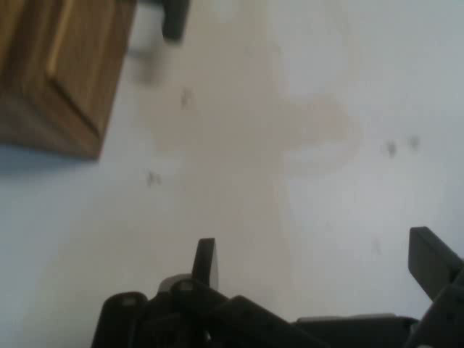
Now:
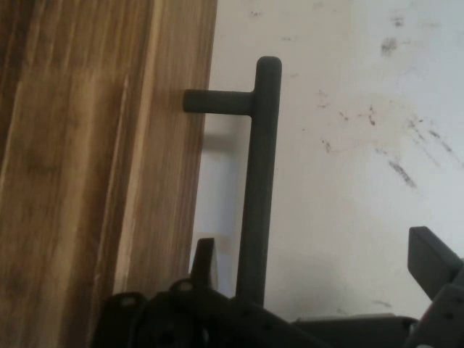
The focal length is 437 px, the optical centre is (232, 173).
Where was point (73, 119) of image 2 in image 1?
out of view
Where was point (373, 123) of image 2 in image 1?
out of view
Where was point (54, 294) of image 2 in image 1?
out of view
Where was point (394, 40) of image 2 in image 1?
out of view
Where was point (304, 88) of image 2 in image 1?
out of view
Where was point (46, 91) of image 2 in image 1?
out of view
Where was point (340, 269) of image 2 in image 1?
[253, 28]
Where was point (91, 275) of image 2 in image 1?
out of view
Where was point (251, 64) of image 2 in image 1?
out of view
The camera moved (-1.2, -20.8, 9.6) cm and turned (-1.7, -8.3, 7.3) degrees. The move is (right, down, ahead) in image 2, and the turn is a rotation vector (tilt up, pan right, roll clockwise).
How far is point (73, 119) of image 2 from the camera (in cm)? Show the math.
In image 1: out of view, so can't triangulate
Estimated depth ≈ 18.6 cm
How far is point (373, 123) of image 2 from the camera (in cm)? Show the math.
In image 1: out of view, so can't triangulate
Estimated depth ≈ 30.5 cm
